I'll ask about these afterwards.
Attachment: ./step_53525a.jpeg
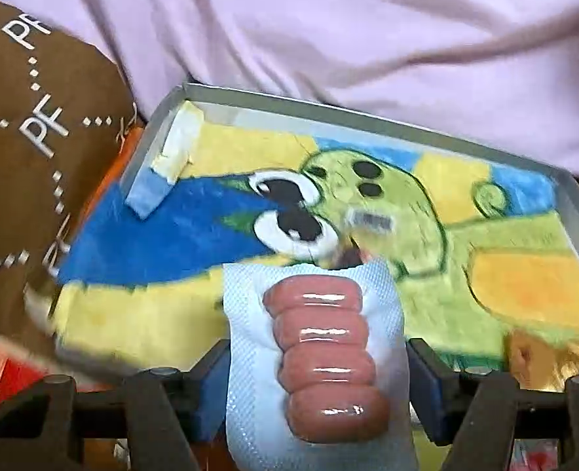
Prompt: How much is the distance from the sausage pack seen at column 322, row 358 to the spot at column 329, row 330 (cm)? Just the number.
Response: 1.1

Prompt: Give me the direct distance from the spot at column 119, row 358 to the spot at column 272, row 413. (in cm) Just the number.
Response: 9.8

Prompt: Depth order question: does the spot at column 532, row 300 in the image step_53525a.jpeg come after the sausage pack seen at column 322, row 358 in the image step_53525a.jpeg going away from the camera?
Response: Yes

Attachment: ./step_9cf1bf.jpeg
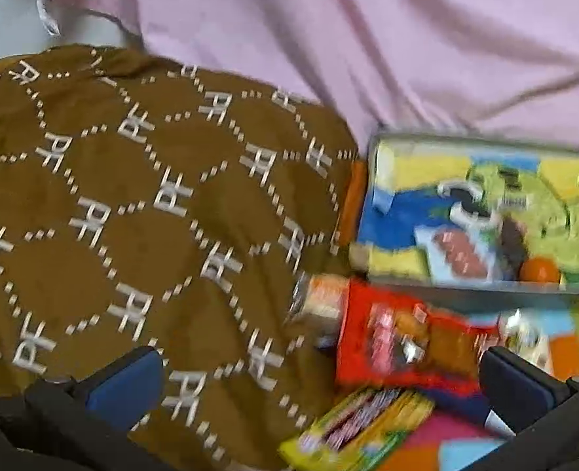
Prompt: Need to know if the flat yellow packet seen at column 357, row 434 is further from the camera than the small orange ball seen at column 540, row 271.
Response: No

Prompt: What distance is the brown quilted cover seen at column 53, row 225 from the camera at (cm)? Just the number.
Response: 32.2

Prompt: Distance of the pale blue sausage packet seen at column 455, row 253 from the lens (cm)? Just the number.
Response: 41.4

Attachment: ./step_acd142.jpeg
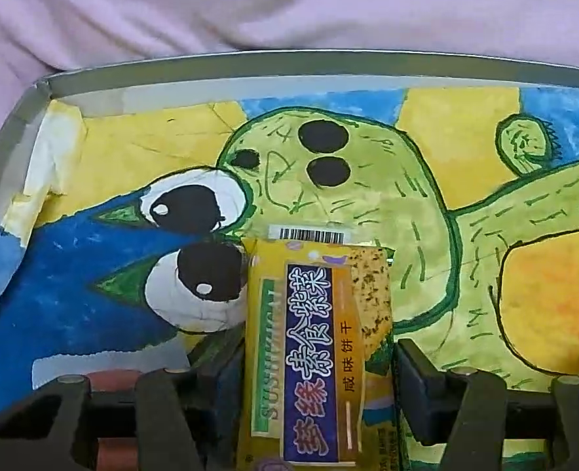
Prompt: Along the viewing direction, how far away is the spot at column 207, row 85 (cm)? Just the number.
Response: 25.5

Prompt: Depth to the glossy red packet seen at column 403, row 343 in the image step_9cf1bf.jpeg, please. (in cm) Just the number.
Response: 32.8

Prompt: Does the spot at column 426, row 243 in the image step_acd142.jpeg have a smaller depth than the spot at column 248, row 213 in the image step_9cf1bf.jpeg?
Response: Yes

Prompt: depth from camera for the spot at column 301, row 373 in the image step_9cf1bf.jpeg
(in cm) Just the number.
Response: 34.1

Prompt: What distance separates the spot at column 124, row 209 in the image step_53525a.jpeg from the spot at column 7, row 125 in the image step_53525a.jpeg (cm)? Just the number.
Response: 8.6

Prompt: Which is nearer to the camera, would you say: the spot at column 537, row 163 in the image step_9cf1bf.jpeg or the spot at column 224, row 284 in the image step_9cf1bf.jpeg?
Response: spot at column 224, row 284 in the image step_9cf1bf.jpeg

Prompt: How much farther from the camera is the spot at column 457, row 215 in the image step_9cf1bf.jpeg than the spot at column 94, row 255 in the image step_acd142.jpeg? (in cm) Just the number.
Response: 26.4

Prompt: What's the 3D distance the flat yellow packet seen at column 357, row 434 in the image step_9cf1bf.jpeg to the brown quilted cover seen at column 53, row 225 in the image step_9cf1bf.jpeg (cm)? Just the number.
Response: 25.3

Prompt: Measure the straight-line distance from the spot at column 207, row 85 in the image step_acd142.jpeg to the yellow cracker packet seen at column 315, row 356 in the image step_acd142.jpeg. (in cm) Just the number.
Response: 17.0

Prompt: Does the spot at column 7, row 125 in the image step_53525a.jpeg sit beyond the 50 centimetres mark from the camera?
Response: No

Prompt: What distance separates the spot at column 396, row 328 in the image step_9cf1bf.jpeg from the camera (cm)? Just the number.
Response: 33.5

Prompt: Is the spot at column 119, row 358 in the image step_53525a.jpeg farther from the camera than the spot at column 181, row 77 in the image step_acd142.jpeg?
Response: No

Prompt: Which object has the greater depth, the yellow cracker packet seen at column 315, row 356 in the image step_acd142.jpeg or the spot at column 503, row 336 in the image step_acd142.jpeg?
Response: spot at column 503, row 336 in the image step_acd142.jpeg

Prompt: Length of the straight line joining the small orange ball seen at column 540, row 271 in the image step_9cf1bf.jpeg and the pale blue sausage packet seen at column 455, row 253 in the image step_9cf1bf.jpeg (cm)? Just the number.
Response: 7.9

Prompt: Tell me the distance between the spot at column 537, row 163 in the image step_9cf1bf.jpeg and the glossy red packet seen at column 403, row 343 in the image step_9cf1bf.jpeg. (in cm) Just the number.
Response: 34.3

